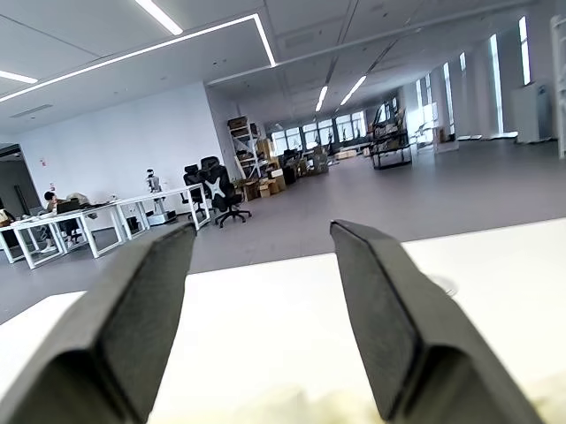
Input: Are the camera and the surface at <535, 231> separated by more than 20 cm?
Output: Yep
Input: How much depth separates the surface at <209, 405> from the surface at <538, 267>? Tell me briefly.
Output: The surface at <538, 267> is 10.8 cm farther back.
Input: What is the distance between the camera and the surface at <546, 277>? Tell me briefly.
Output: Maybe 32.6 cm.
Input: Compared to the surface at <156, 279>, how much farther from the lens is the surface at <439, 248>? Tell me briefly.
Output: Something like 37.4 cm.
